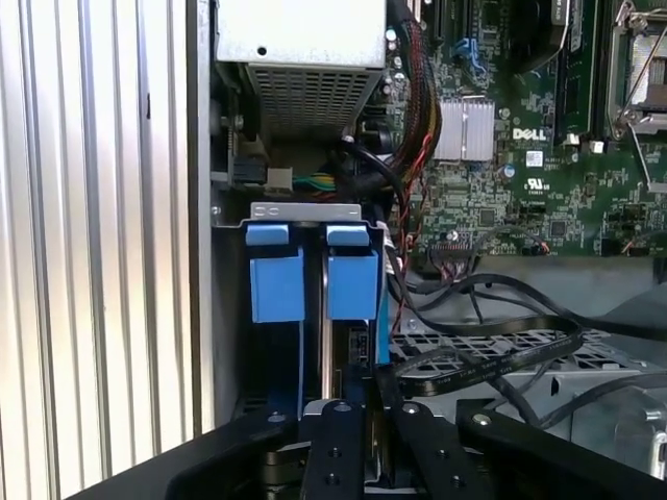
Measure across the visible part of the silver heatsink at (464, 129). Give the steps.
Real size ≈ 4.4 cm
Edge pixels: (463, 160), (466, 99)
Size in the image = √((466 − 463)² + (160 − 99)²) = 61 px
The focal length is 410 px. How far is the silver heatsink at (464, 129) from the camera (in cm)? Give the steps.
Depth = focal length × real size ÷ size in the image = 410 × 4.4 ÷ 61 = 29.6 cm
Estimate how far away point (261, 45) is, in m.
0.148
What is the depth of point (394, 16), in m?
0.230
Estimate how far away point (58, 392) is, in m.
0.305
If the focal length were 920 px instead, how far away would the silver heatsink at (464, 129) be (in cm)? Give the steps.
Depth = focal length × real size ÷ size in the image = 920 × 4.4 ÷ 61 = 66.4 cm
